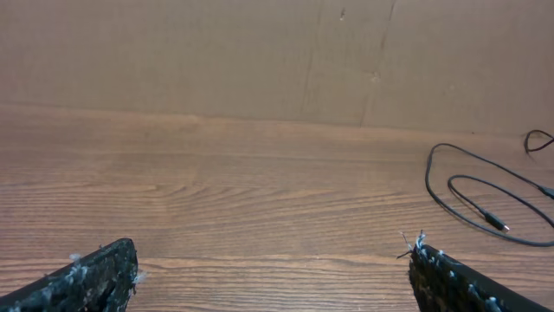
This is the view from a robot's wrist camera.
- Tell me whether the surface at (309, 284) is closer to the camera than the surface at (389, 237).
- yes
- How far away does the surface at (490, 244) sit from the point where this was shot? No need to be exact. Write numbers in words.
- thirty-six centimetres
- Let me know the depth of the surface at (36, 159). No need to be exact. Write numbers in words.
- forty-one centimetres
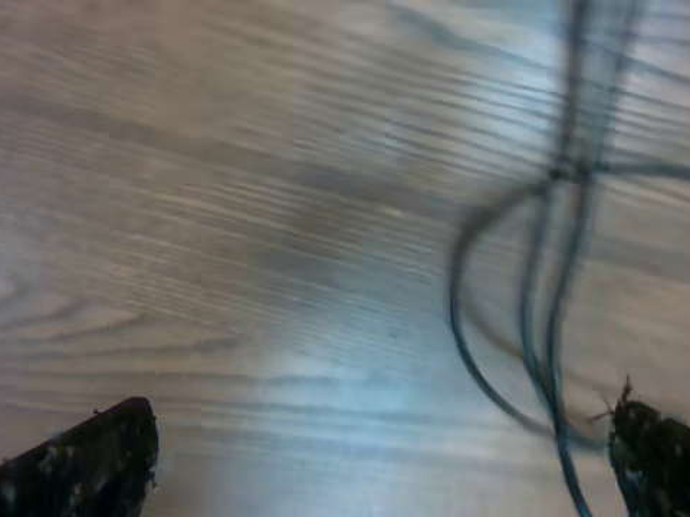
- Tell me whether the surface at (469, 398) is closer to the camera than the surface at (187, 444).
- yes
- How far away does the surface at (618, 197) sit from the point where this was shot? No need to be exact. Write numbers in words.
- eighteen centimetres
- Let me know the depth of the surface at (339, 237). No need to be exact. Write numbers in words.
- twenty-one centimetres
